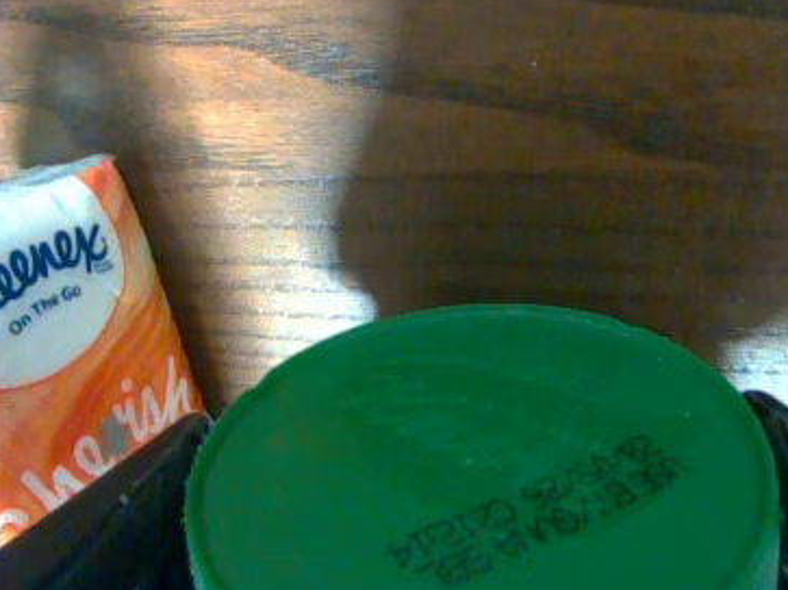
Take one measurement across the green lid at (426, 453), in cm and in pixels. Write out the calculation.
Actual span ≈ 6.1 cm
Opposite edges: (200, 453), (769, 453)
Span in the image = 769 - 200 = 569 px
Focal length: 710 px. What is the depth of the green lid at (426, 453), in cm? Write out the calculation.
Distance from the camera = focal length * actual span / span in the image = 710 * 6.1 / 569 = 7.6 cm
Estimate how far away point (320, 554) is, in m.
0.065
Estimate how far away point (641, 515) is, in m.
0.067
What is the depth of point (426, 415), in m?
0.080
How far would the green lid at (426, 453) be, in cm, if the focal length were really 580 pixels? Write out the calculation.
Distance from the camera = focal length * actual span / span in the image = 580 * 6.1 / 569 = 6.2 cm
